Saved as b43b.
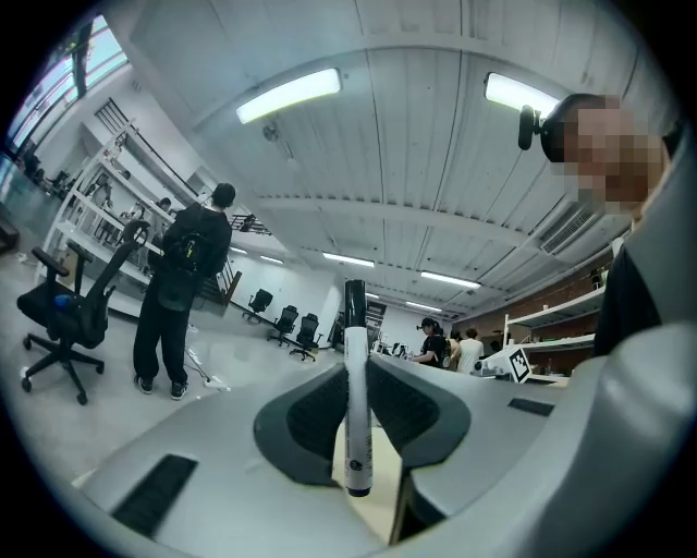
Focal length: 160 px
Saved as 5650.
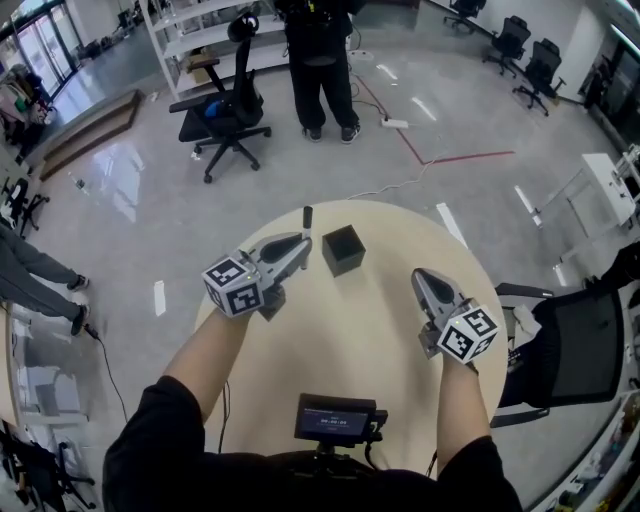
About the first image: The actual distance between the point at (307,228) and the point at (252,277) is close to 3.00 m.
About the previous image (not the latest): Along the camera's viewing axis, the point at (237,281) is 4.84 m out.
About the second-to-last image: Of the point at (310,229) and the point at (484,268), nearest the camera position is the point at (484,268).
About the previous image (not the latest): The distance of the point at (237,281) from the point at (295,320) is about 2.37 m.
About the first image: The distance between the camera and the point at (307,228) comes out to 3.65 m.
